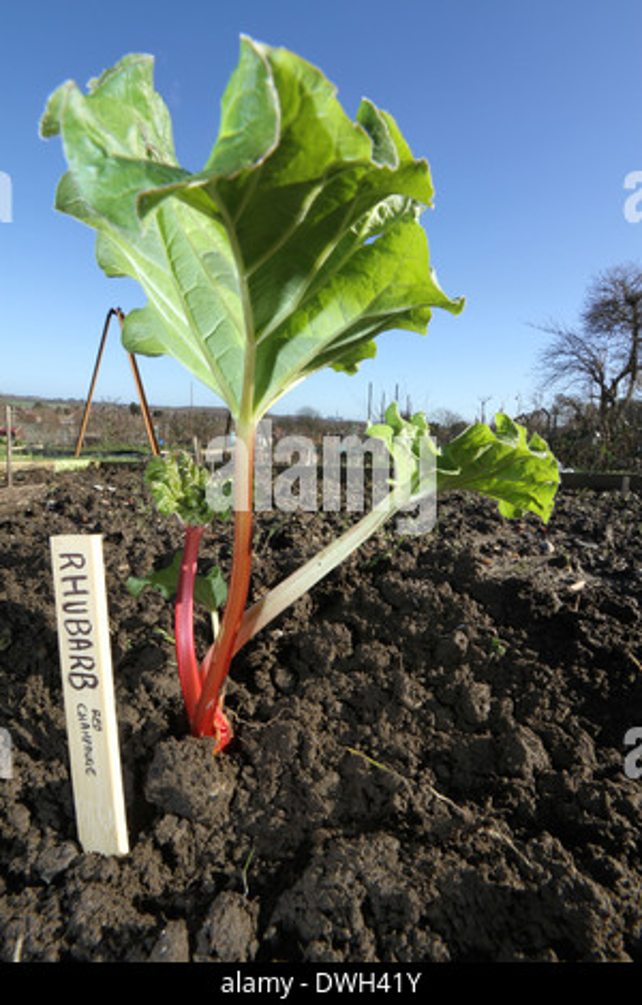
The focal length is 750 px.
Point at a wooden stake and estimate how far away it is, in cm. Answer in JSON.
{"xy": [90, 689], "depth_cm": 35.1}
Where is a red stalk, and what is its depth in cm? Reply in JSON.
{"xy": [234, 606], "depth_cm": 38.0}
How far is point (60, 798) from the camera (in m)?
0.381
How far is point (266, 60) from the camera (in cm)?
23.8
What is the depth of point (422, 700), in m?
0.429
